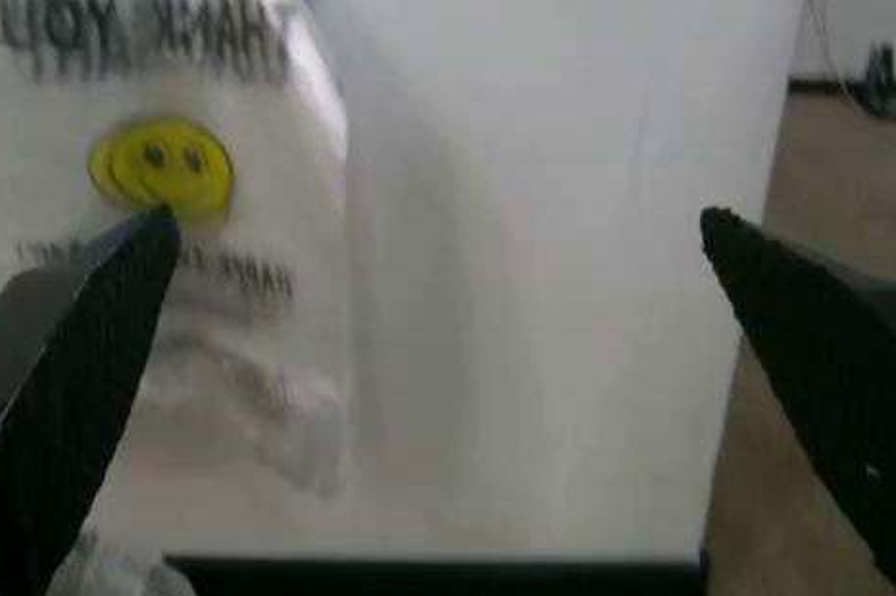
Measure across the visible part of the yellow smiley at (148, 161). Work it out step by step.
True size: about 11.5 cm
Endpoints: (94, 146), (231, 184)
Apparent size = sqrt((231 - 94)^2 + (184 - 146)^2) = 142 px
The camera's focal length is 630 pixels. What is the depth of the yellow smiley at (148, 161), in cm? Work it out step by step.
Distance = focal length * true size / apparent size = 630 * 11.5 / 142 = 51.0 cm
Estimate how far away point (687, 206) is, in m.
0.543
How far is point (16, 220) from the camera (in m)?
0.486
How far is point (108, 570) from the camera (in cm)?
35.0
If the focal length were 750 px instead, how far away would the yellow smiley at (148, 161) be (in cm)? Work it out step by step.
Distance = focal length * true size / apparent size = 750 * 11.5 / 142 = 60.7 cm
